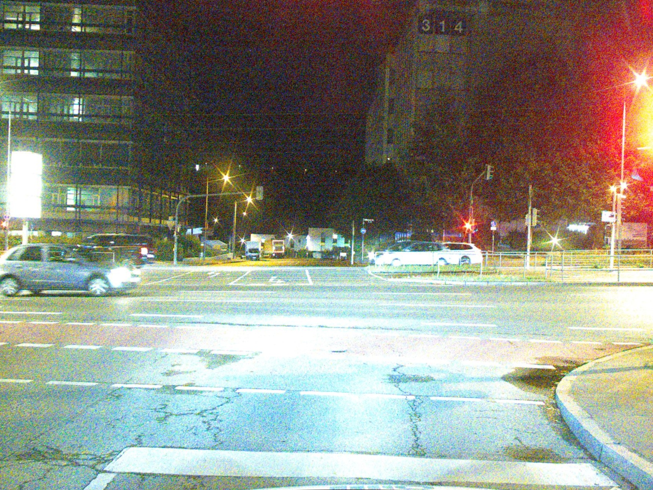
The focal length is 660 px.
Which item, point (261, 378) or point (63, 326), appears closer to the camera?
point (261, 378)

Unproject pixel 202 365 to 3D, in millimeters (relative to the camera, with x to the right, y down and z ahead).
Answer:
(-1563, 1445, 8362)

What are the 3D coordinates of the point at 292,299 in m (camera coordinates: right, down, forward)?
(-0.92, 1.40, 17.92)

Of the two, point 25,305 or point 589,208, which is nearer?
point 25,305

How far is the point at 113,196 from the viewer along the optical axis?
59.5m

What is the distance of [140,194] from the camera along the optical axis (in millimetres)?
60216

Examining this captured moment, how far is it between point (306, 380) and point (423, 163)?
4777 centimetres

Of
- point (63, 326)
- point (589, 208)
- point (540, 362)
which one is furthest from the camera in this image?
point (589, 208)

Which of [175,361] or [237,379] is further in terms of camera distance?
[175,361]

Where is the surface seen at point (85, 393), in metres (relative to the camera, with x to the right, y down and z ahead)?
(-2.44, 1.43, 6.77)

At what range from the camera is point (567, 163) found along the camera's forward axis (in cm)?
5092

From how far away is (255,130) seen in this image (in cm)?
3129

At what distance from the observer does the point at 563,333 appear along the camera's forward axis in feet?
40.7

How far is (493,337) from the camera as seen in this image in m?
11.5

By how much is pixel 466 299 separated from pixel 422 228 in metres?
45.2

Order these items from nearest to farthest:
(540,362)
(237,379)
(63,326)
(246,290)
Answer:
(237,379), (540,362), (63,326), (246,290)

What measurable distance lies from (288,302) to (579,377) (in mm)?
9873

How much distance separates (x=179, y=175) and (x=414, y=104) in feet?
91.8

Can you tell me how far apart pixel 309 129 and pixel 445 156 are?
2360 cm

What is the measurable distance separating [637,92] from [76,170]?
47230 mm

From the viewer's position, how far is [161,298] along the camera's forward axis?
18037 millimetres

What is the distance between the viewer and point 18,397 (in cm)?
650

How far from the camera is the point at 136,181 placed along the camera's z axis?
2417 inches
